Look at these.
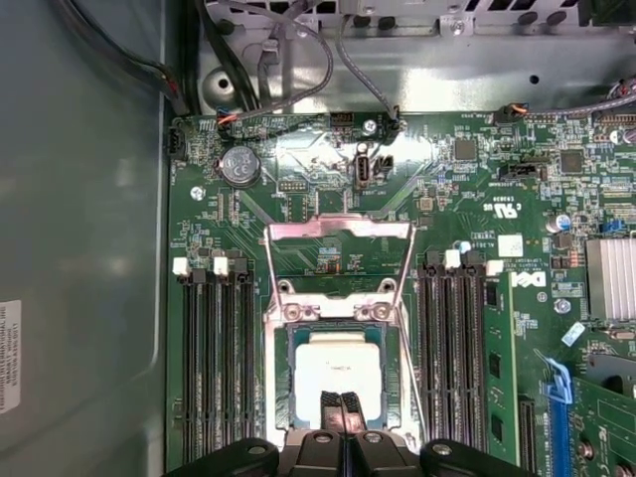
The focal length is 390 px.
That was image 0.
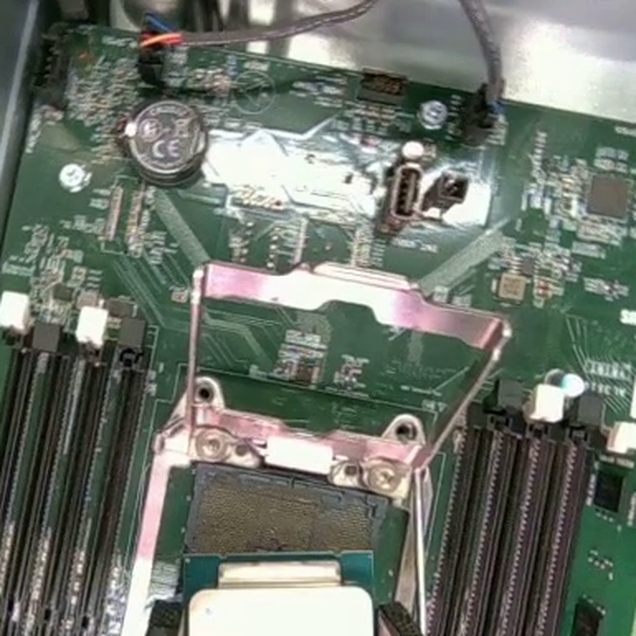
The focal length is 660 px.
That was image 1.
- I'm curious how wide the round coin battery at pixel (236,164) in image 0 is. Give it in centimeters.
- A gripper closing on the round coin battery at pixel (236,164) in image 0 needs an opening of about 2.3 cm.
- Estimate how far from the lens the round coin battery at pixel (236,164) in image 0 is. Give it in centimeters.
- Along the camera's viewing axis, the round coin battery at pixel (236,164) in image 0 is 20.9 cm out.
